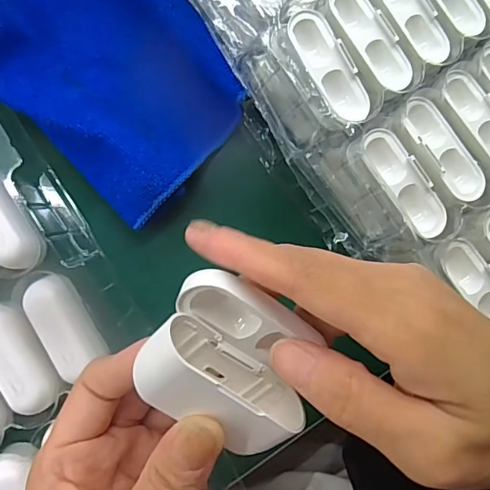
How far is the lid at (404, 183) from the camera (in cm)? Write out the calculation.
Edge pixels: (369, 132), (441, 234)
Real span ~ 6.8 cm
Span in pixels = sqrt((441 - 369)**2 + (234 - 132)**2) = 125 px
Focal length ~ 460 px
Distance from the camera = focal length * real span / span in pixels = 460 * 6.8 / 125 = 25.0 cm
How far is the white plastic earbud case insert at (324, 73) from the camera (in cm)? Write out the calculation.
Edge pixels: (297, 14), (363, 121)
Real span ~ 6.9 cm
Span in pixels = sqrt((363 - 297)**2 + (121 - 14)**2) = 126 px
Distance from the camera = focal length * real span / span in pixels = 460 * 6.9 / 126 = 25.2 cm
